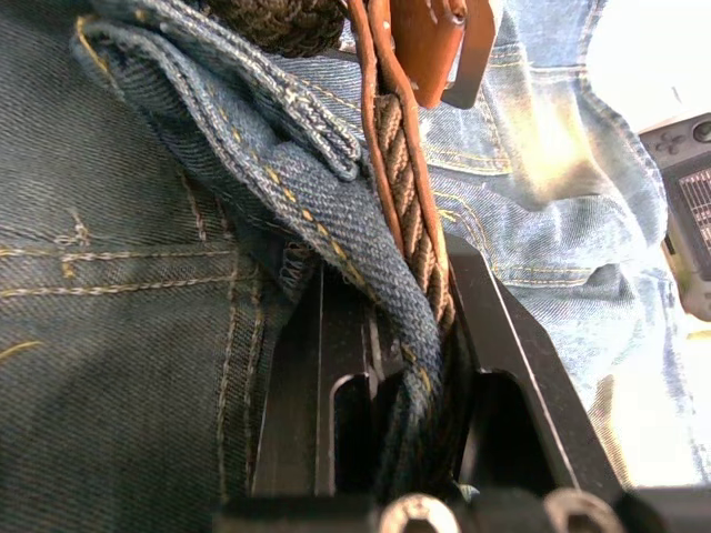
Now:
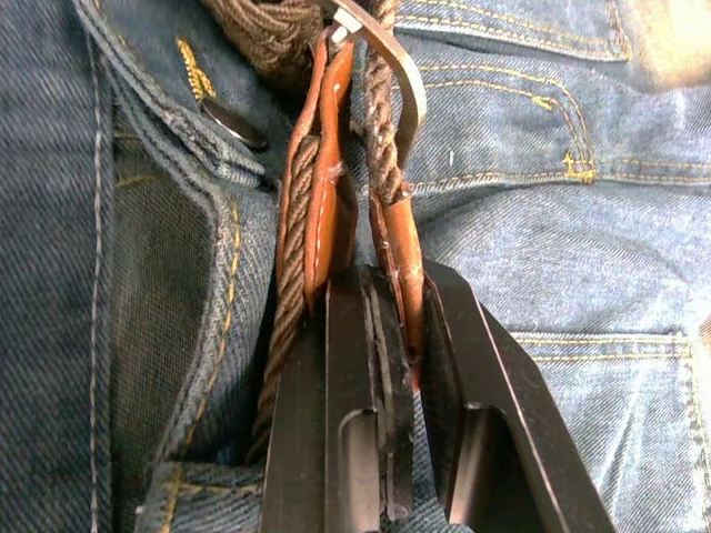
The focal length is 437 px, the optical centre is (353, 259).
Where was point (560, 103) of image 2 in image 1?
[462, 216]
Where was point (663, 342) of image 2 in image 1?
hidden
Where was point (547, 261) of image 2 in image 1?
hidden
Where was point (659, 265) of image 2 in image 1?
hidden
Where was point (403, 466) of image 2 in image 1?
on the gripper
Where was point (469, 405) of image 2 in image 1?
on the gripper
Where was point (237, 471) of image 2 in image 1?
on the gripper
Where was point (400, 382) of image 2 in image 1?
on the gripper
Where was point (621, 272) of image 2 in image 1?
hidden
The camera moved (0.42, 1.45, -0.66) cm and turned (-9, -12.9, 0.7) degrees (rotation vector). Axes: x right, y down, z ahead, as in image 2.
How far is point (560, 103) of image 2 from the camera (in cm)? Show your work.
Match in image 1: (462, 216)
Lens distortion: small
With the camera's turn undone = (462, 216) rotated by (9, 12.9, -0.7) degrees = (579, 135)
Disparity in y = 135 - 103 = 32 px
Pixels from centre = 135 - 259 = -124 px
Depth = (focal length * move down - pixels from centre * move ahead) / disparity = (437 * 1.45 - (-124) * (-0.66)) / 32 = (633.65 - 81.84) / 32 = 551.81 / 32 = 17.2 cm
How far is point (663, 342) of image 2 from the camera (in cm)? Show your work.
Match in image 1: hidden, so can't triangulate
Depth by eye ~ 17.1 cm
